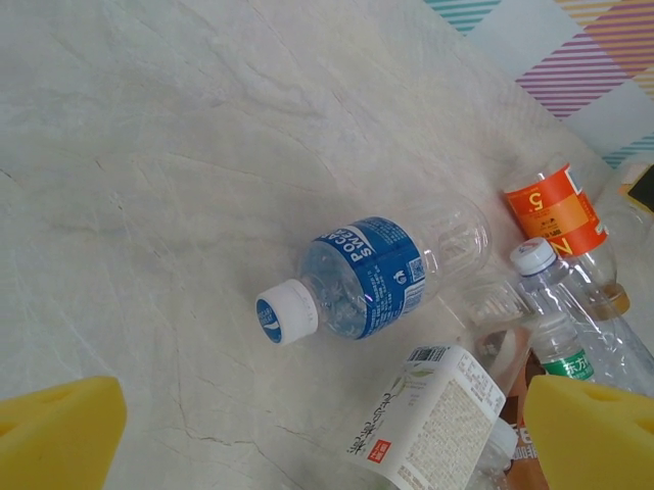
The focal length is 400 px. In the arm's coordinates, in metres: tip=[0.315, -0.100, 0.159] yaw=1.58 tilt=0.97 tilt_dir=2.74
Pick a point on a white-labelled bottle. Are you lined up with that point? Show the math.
White-labelled bottle: at (429, 429)
Spot straight below the gripper: (184, 408)
Gap right in the image: about 0.099 m
Gap up in the image: about -0.010 m
Image right, in the arm's axes = (cos(yaw), sin(yaw)) = (cos(1.58), sin(1.58)) = (-0.009, 1.000)
Image up, in the arm's axes = (-sin(yaw), cos(yaw)) = (-1.000, -0.009)
Move = gap right * image right + gap up * image up = 0.099 * (-0.009, 1.000) + (-0.010) * (-1.000, -0.009) = (0.009, 0.099) m
Target = tip + move = (0.315, -0.100) + (0.009, 0.099) = (0.324, -0.001) m
Distance to move = sqrt(0.009^2 + 0.099^2) = 0.099 m
Lined up (within 0.02 m)? 0.099 >= 0.02, so no
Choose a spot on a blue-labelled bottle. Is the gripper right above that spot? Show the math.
Blue-labelled bottle: at (373, 276)
Spot straight below the gripper: (184, 408)
Gap right in the image: about 0.073 m
Gap up in the image: about 0.063 m
Image right, in the arm's axes = (cos(yaw), sin(yaw)) = (cos(1.58), sin(1.58)) = (-0.009, 1.000)
Image up, in the arm's axes = (-sin(yaw), cos(yaw)) = (-1.000, -0.009)
Move = gap right * image right + gap up * image up = 0.073 * (-0.009, 1.000) + 0.063 * (-1.000, -0.009) = (-0.064, 0.072) m
Target = tip + move = (0.315, -0.100) + (-0.064, 0.072) = (0.251, -0.028) m
Distance to move = sqrt((-0.064)^2 + 0.072^2) = 0.096 m
Lined up (within 0.02 m)? 0.096 >= 0.02, so no
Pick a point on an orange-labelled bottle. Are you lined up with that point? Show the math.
Orange-labelled bottle: at (557, 214)
Spot straight below the gripper: (184, 408)
Gap right in the image: about 0.280 m
Gap up in the image: about 0.155 m
Image right, in the arm's axes = (cos(yaw), sin(yaw)) = (cos(1.58), sin(1.58)) = (-0.009, 1.000)
Image up, in the arm's axes = (-sin(yaw), cos(yaw)) = (-1.000, -0.009)
Move = gap right * image right + gap up * image up = 0.280 * (-0.009, 1.000) + 0.155 * (-1.000, -0.009) = (-0.158, 0.279) m
Target = tip + move = (0.315, -0.100) + (-0.158, 0.279) = (0.157, 0.179) m
Distance to move = sqrt((-0.158)^2 + 0.279^2) = 0.321 m
Lined up (within 0.02 m)? 0.321 >= 0.02, so no
